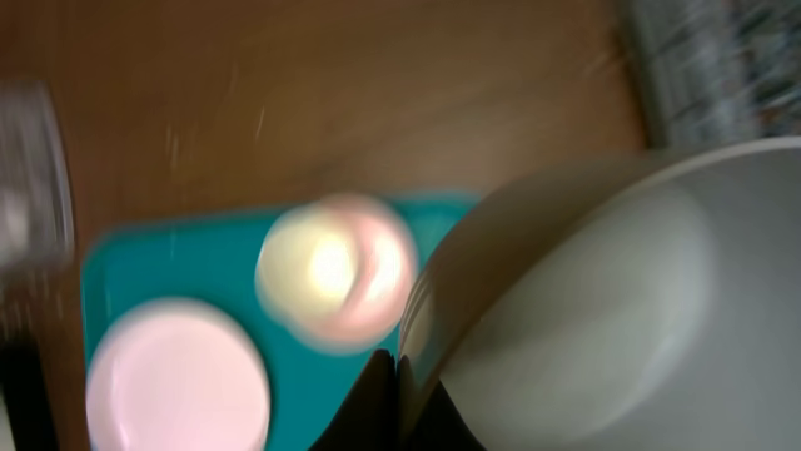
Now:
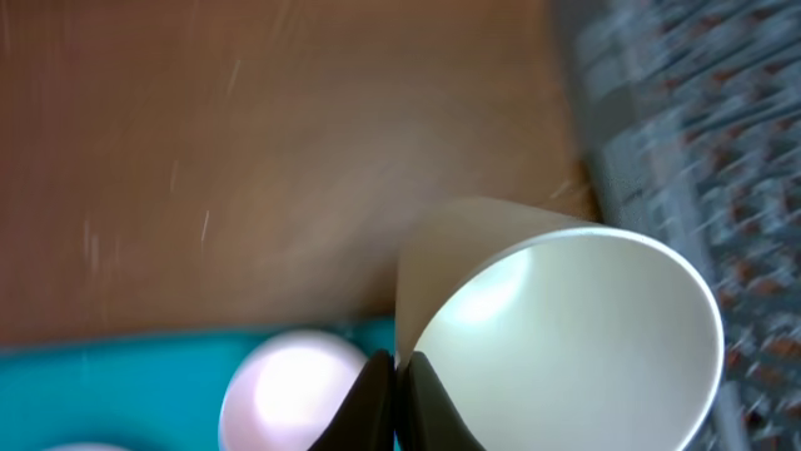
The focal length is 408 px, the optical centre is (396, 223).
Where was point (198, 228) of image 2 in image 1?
[254, 125]
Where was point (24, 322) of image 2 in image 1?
[129, 207]
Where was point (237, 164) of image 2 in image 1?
[283, 67]
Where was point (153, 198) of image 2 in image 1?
[217, 102]
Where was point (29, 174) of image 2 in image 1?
[126, 90]
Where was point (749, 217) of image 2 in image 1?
out of view
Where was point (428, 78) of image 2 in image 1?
out of view
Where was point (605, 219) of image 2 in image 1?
[642, 90]
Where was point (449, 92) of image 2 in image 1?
out of view
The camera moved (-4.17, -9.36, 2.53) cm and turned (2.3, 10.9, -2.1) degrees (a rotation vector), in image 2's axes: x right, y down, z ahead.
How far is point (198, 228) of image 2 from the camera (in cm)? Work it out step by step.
Same point in image 1: (254, 125)
Lens distortion: small
Corrected for the turn = (254, 125) rotated by (-2.3, -10.9, 2.1) degrees = (165, 127)
Parallax in y = 127 - 228 = -101 px
Pixels from centre = 127 - 223 = -96 px
Depth = (focal length · move down - pixels from centre · move ahead) / parallax = (408 · (-9.36) - (-96) · 2.53) / (-101) = (-3818.88 - (-242.88)) / (-101) = -3576 / (-101) = 35.4 cm
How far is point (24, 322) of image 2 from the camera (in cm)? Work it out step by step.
Same point in image 1: (129, 207)
Lens distortion: small
Corrected for the turn = (129, 207) rotated by (-2.3, -10.9, 2.1) degrees = (2, 209)
Parallax in y = 209 - 322 = -113 px
Pixels from centre = 209 - 223 = -14 px
Depth = (focal length · move down - pixels from centre · move ahead) / parallax = (408 · (-9.36) - (-14) · 2.53) / (-113) = (-3818.88 - (-35.42)) / (-113) = -3783.46 / (-113) = 33.5 cm
